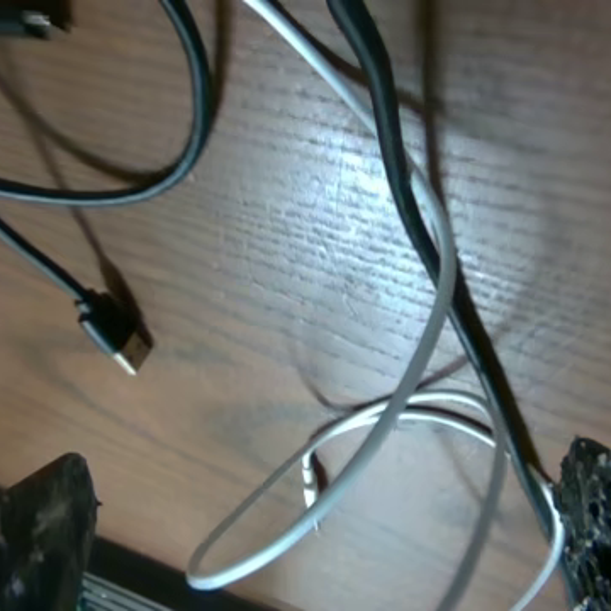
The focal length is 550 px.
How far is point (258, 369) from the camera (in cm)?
19.4
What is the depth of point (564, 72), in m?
0.108
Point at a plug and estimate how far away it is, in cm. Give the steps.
Location: (107, 321)
Opposite edges: (85, 299), (145, 359)
Size in the image = sqrt((145 - 85)^2 + (359 - 299)^2) = 85 px
Actual size ≈ 3.2 cm
Depth = focal length * actual size / size in the image = 550 * 3.2 / 85 = 20.7 cm
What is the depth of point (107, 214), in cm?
17.5
